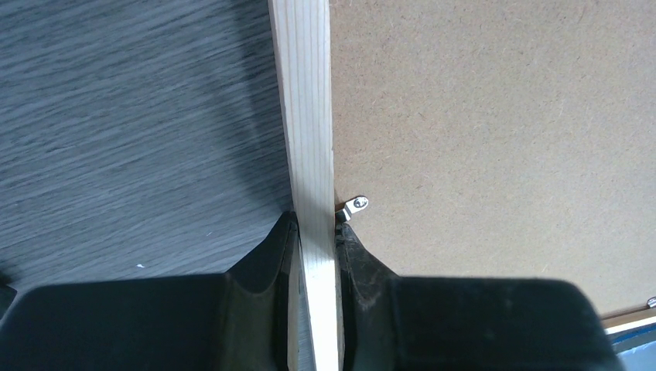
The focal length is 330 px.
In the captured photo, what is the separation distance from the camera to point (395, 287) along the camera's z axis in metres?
0.04

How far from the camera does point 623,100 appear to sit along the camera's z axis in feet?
0.47

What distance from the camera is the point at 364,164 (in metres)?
0.14

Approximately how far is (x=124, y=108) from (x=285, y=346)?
9.2 cm

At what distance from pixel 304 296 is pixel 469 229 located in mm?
98

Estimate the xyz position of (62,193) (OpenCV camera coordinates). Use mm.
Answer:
(-98, 3, 123)

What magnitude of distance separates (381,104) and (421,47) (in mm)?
23

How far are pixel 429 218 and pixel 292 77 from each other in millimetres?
101

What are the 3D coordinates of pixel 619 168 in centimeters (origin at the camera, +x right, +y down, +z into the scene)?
(15.1, -0.9, 17.2)

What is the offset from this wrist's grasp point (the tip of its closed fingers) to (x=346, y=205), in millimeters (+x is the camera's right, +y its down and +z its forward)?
(12, -10, 3)

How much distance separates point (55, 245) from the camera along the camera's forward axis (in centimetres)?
13.6

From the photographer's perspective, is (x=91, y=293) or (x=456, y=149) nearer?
(x=91, y=293)

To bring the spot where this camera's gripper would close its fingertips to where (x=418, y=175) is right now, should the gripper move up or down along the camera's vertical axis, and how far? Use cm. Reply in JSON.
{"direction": "up", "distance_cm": 2.3}

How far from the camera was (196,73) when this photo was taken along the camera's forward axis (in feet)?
0.35

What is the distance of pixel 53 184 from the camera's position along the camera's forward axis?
12.0cm

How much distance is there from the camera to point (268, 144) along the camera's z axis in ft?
0.42

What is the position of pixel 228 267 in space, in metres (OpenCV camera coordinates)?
(-0.050, 0.040, 0.167)

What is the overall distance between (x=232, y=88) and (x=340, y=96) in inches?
1.48

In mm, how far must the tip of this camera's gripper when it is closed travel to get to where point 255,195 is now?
32

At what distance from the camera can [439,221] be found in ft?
0.56

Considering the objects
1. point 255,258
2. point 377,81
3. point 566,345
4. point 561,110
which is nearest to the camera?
point 566,345

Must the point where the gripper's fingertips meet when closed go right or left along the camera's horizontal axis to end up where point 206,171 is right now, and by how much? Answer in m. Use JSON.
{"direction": "left", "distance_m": 0.044}

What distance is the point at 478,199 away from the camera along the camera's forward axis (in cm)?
16.7

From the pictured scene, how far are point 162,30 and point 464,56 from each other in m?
0.10

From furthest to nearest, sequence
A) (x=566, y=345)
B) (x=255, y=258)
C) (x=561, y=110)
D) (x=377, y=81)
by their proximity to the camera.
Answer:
1. (x=561, y=110)
2. (x=377, y=81)
3. (x=255, y=258)
4. (x=566, y=345)

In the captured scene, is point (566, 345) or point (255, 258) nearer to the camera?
point (566, 345)
